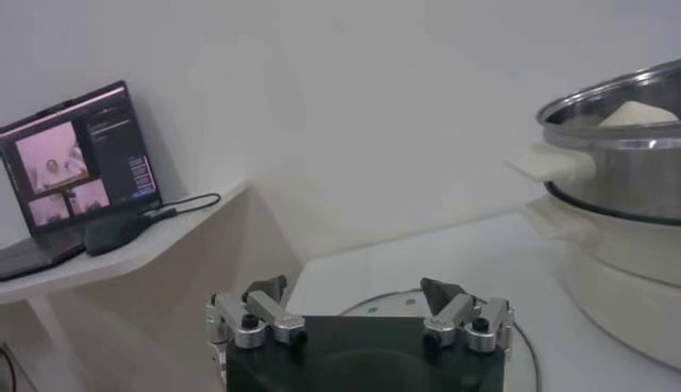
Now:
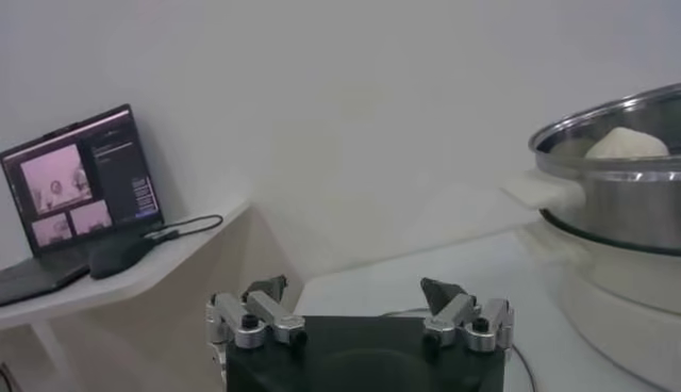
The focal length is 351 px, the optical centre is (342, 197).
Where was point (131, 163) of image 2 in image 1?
[128, 141]
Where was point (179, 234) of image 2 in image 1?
[177, 212]
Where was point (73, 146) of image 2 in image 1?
[68, 124]
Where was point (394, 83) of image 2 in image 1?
[396, 59]
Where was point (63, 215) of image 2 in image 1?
[60, 195]
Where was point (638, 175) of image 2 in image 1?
[652, 142]
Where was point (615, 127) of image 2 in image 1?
[627, 101]
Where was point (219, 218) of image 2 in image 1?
[217, 197]
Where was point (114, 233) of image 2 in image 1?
[111, 212]
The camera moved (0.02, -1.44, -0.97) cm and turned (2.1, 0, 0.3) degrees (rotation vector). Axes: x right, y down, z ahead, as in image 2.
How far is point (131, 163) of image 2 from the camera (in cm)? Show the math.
In image 1: (128, 141)
Lens distortion: small
With the camera's turn undone = (128, 141) rotated by (-2.1, 0, -0.3) degrees = (129, 155)
Parallax in y = 155 - 163 = -8 px, too small to triangulate
Depth by eye ≈ 71.3 cm
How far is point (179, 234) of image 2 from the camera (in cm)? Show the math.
In image 1: (177, 212)
Lens distortion: small
With the camera's turn undone = (177, 212) rotated by (-2.1, 0, -0.3) degrees = (177, 226)
Parallax in y = 226 - 234 = -8 px, too small to triangulate
Depth by eye ≈ 57.6 cm
